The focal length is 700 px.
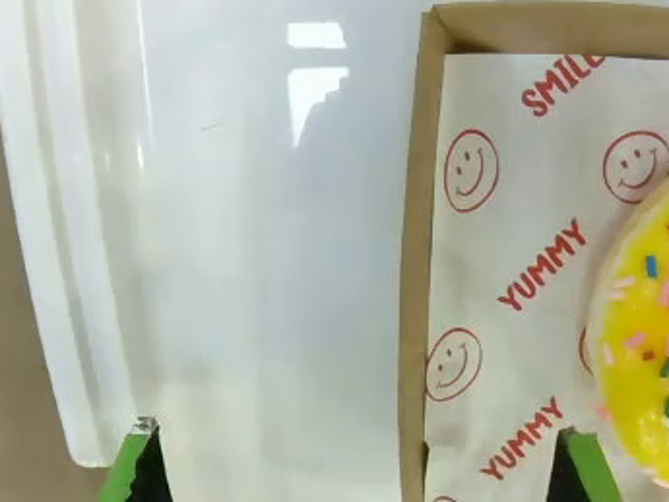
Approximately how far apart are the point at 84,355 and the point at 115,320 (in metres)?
0.011

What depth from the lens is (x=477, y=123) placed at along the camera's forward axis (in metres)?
0.150

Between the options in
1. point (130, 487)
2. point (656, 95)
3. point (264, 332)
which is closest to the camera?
point (130, 487)

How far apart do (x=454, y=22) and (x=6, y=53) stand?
0.300 feet

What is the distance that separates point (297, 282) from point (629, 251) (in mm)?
77

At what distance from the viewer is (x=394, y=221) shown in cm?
16.3

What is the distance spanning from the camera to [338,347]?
0.174 meters

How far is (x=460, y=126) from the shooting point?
0.491ft

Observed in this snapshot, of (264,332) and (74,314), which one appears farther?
(264,332)

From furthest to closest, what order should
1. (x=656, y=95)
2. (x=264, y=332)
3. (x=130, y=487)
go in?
(x=264, y=332)
(x=656, y=95)
(x=130, y=487)

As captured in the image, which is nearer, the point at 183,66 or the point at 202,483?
the point at 183,66

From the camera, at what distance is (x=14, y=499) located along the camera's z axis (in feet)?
0.683

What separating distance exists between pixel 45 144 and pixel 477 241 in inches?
3.87

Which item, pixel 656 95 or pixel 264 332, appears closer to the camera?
pixel 656 95

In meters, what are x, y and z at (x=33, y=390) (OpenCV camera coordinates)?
(-0.089, 0.041, 0.192)

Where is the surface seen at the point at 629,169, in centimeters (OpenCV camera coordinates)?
(6.8, -1.9, 15.3)

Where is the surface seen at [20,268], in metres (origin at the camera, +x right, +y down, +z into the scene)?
(-0.085, 0.005, 0.179)

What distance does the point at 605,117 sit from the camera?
0.149 m

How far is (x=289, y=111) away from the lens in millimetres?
154

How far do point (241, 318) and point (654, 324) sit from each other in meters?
0.097

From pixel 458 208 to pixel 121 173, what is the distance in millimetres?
77

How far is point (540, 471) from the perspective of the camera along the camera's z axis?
175 millimetres

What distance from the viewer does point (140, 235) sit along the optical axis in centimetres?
16.5
